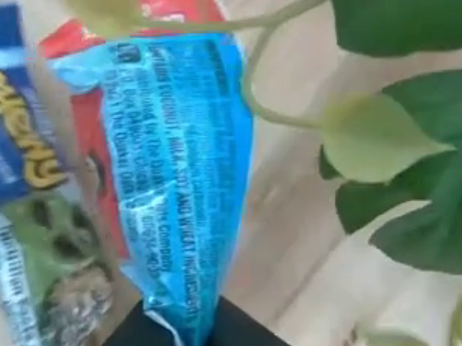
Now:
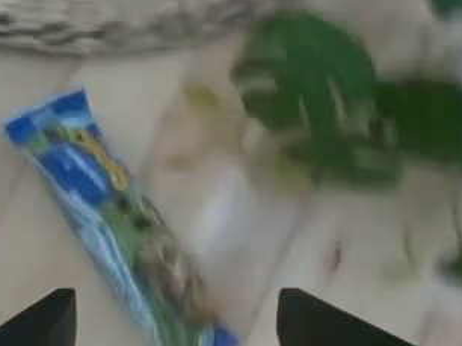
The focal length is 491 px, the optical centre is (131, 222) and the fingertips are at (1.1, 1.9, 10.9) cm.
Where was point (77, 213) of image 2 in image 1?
out of view
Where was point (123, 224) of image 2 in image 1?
[37, 241]
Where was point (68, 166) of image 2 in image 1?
out of view
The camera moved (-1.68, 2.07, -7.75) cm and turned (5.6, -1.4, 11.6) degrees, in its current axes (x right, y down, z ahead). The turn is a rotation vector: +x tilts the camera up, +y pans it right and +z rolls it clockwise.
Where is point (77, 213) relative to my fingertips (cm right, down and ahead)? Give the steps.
Match in image 1: out of view, so can't triangulate
Depth: about 21.8 cm
Right of the camera = (x - centre x) * depth / focal length = (77 - 131) * 21.8 / 491 = -2.4 cm
Down from the camera = (y - centre y) * depth / focal length = (213 - 222) * 21.8 / 491 = -0.4 cm
From the fingertips = (right, down, depth) - fingertips = (-2.4, -0.4, 21.8) - (1.1, 1.9, 10.9) = (-3.5, -2.3, 10.9) cm
Between the fingers? no
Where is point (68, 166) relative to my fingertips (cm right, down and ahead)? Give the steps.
Match in image 1: out of view, so can't triangulate
Depth: about 21.5 cm
Right of the camera = (x - centre x) * depth / focal length = (68 - 131) * 21.5 / 491 = -2.8 cm
Down from the camera = (y - centre y) * depth / focal length = (166 - 222) * 21.5 / 491 = -2.5 cm
From the fingertips = (right, down, depth) - fingertips = (-2.8, -2.5, 21.5) - (1.1, 1.9, 10.9) = (-3.9, -4.4, 10.6) cm
Between the fingers? no
